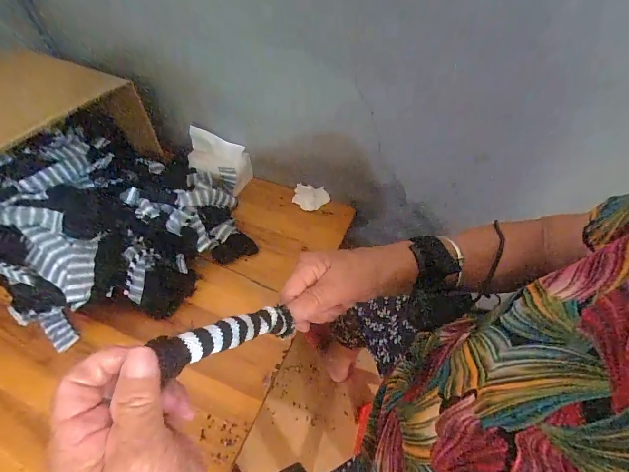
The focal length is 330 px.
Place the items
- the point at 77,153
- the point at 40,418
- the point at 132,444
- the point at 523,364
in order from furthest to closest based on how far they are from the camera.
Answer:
the point at 77,153
the point at 40,418
the point at 523,364
the point at 132,444

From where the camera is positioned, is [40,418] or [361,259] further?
[40,418]

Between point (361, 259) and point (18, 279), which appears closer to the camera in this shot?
point (361, 259)

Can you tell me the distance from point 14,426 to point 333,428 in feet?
2.252

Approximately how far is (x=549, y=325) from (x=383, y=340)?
1.033ft

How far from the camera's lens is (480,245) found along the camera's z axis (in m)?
0.359

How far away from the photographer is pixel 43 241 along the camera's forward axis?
0.501 meters

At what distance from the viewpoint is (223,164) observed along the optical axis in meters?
0.717

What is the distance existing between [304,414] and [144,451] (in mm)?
820

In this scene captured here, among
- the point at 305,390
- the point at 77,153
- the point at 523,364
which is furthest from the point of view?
the point at 305,390

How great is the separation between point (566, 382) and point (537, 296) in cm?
9.3

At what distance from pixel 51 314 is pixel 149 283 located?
165 millimetres

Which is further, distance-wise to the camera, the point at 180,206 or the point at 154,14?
the point at 180,206

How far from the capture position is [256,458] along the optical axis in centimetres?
80.8

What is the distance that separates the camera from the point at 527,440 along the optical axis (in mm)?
194

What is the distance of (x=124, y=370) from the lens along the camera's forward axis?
0.609 ft

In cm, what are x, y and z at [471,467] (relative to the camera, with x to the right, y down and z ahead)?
(10.5, 15.5, 21.9)

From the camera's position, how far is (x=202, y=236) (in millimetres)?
600

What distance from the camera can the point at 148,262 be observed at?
21.88 inches

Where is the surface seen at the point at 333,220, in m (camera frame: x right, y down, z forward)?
(0.043, -0.034, 0.721)

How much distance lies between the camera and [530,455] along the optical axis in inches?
7.38

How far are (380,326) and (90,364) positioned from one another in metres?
0.439

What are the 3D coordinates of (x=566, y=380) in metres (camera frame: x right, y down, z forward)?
(0.153, 0.088, 0.199)
